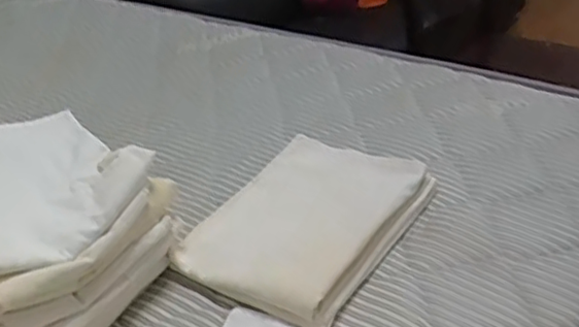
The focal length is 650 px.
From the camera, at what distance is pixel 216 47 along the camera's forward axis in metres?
1.181

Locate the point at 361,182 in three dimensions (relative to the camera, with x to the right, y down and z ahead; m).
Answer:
(0.085, 0.023, 0.769)

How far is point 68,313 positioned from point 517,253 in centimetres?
46.9

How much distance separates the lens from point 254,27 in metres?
1.228

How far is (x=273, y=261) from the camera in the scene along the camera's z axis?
0.652m

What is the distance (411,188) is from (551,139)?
0.237 metres

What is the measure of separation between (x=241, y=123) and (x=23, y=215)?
401 millimetres

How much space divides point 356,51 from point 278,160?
0.359 m

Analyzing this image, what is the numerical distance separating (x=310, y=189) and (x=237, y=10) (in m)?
1.336

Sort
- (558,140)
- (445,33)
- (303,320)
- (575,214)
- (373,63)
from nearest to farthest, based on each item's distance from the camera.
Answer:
(303,320) < (575,214) < (558,140) < (373,63) < (445,33)

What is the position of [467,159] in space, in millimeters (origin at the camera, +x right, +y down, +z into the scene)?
(229, -5, 835)

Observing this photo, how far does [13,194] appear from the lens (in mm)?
692

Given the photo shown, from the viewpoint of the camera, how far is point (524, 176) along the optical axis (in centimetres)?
79.8

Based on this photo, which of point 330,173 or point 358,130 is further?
point 358,130

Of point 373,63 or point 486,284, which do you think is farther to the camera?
point 373,63

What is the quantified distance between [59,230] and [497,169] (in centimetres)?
52.2

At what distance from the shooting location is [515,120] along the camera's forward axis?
0.892 metres

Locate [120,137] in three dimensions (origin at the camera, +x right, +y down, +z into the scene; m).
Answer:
(-0.252, -0.037, 0.985)

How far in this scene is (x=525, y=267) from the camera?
0.683m

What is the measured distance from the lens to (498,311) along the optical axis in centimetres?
64.3

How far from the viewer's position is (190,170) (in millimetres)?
903

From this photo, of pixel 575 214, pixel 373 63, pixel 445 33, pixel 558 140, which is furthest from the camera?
pixel 445 33

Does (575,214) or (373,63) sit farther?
(373,63)
